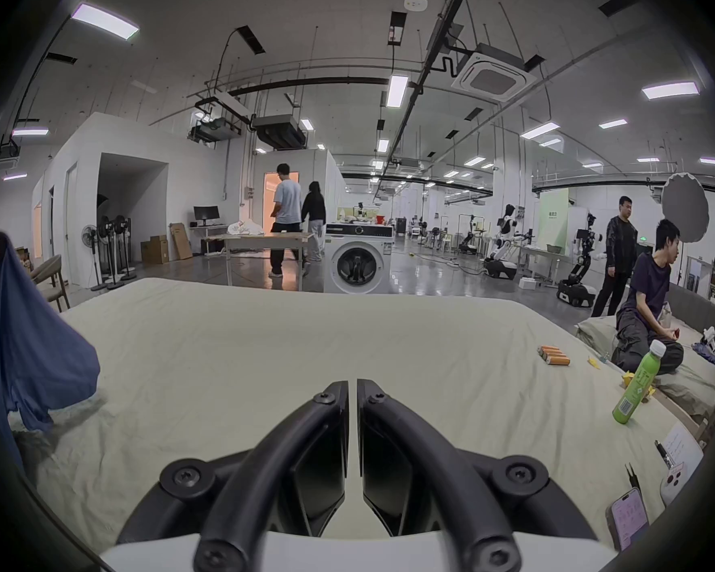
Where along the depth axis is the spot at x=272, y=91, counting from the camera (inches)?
198 inches.
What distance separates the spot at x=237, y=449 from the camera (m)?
0.24 metres.
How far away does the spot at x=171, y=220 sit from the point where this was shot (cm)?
416 centimetres.
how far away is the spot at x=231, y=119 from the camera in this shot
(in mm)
4765 millimetres.
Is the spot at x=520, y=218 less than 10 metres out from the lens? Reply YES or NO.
YES.
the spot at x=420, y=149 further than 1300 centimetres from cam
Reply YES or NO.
NO.
